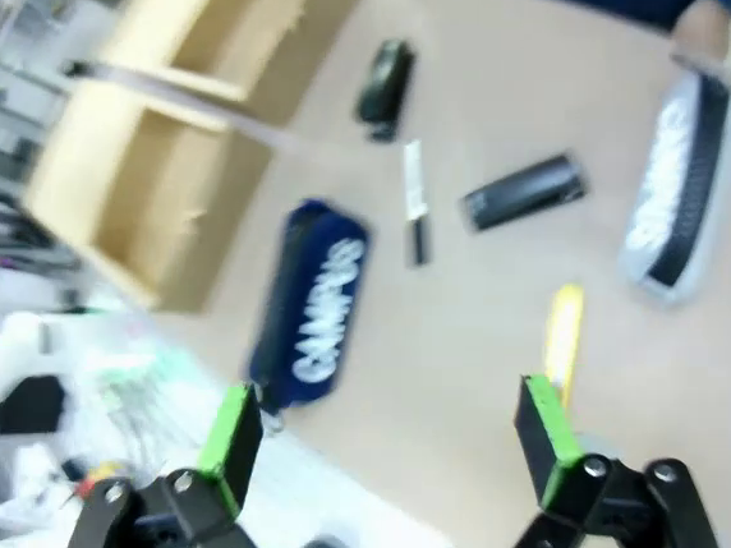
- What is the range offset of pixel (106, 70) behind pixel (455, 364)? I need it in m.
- About 0.186 m further away.
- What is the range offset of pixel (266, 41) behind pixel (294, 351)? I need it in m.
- About 0.155 m further away.
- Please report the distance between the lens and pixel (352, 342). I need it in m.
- Maybe 0.492 m.
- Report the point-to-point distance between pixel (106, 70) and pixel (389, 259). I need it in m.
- I get 0.565 m.
